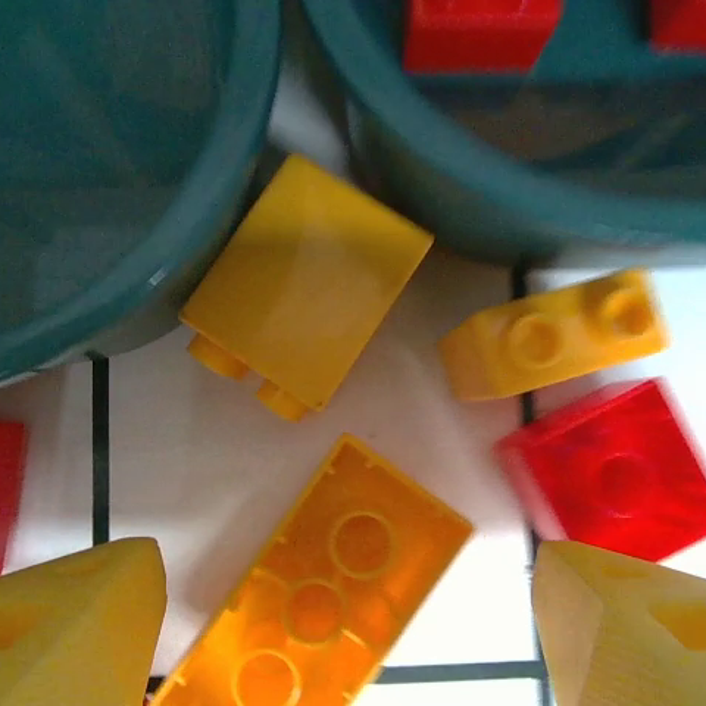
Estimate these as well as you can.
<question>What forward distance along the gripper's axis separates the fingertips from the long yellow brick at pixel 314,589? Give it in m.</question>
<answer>approx. 0.013 m</answer>
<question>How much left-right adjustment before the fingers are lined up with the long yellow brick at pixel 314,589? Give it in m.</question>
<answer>left by 0.007 m</answer>
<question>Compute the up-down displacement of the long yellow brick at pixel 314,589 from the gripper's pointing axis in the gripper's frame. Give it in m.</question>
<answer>down by 0.020 m</answer>
